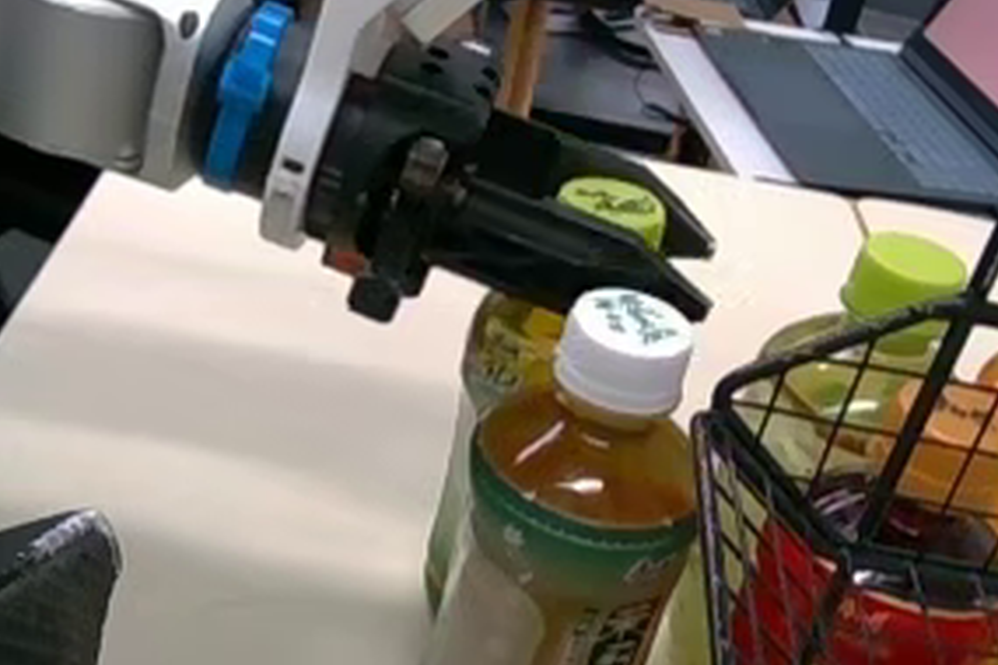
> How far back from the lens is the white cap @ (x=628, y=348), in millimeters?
296 millimeters
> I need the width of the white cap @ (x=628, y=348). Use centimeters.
2.7 centimeters
